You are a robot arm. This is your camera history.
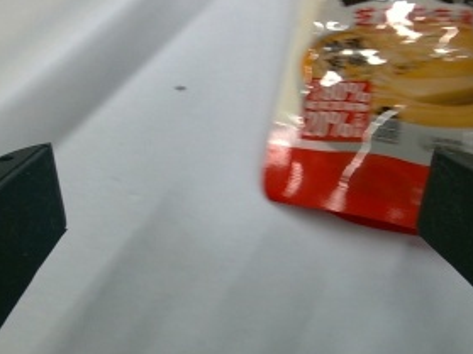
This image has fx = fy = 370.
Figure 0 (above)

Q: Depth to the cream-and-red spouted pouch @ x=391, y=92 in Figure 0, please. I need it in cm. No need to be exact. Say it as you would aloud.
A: fourteen centimetres
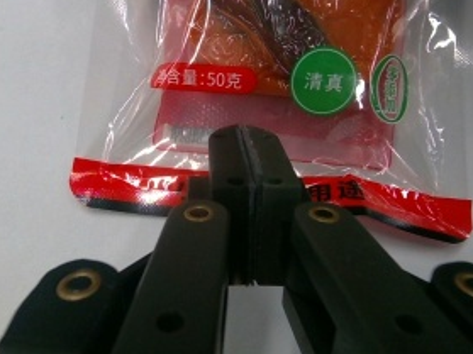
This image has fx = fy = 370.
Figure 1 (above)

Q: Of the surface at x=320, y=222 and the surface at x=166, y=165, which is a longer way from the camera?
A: the surface at x=166, y=165
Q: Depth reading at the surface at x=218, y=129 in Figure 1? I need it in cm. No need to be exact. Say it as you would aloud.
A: ten centimetres
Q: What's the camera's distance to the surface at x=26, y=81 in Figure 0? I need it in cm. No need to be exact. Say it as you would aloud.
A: fifteen centimetres
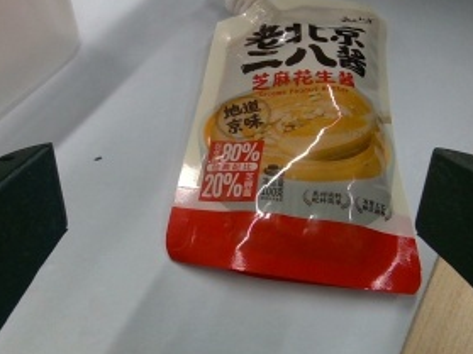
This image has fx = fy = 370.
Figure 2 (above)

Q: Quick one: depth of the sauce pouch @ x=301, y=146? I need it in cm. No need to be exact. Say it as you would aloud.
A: fifteen centimetres
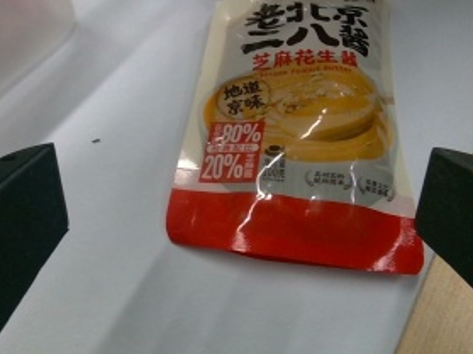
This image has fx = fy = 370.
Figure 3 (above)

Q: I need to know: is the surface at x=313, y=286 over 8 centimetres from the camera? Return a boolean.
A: true
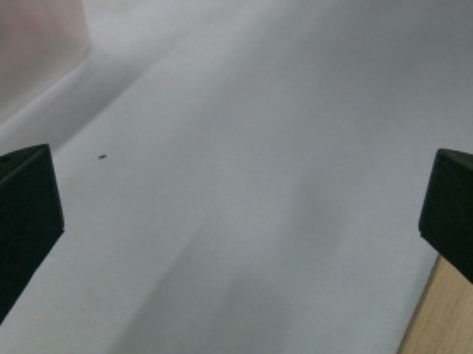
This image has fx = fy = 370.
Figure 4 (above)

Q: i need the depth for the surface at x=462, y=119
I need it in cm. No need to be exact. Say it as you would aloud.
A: eighteen centimetres
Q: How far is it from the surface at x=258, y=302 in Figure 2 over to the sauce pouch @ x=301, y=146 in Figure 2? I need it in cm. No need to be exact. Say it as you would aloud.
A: six centimetres
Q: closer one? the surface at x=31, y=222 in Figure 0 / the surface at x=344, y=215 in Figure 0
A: the surface at x=31, y=222 in Figure 0
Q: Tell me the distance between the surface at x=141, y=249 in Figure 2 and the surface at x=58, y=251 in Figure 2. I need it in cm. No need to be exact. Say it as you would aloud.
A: three centimetres
